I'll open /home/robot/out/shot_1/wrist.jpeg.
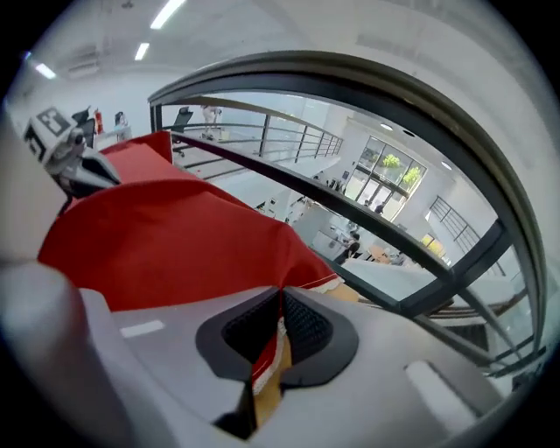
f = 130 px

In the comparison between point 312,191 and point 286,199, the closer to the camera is point 312,191.
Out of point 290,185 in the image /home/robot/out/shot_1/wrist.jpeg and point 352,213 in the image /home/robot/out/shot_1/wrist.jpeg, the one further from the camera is point 290,185 in the image /home/robot/out/shot_1/wrist.jpeg.
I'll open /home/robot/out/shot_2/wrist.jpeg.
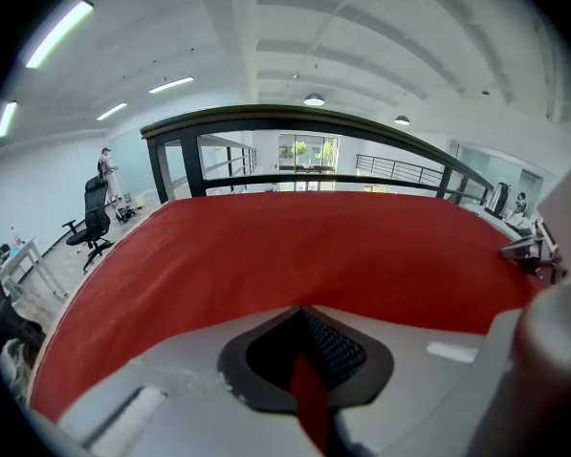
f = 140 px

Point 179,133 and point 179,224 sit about 0.36 m from each other.
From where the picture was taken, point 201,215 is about 0.28 m away.
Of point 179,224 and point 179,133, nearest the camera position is point 179,224.
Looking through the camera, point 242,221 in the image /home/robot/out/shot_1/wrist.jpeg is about 0.19 m away.
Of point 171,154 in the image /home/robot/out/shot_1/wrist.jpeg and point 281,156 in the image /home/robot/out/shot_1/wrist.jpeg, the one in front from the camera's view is point 171,154 in the image /home/robot/out/shot_1/wrist.jpeg.
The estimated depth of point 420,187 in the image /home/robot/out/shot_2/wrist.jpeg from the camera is 0.63 m.
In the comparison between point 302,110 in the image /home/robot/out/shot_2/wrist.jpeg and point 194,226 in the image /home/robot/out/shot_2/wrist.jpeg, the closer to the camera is point 194,226 in the image /home/robot/out/shot_2/wrist.jpeg.
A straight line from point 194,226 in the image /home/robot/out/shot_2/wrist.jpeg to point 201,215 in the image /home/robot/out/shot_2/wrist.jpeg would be 0.05 m long.
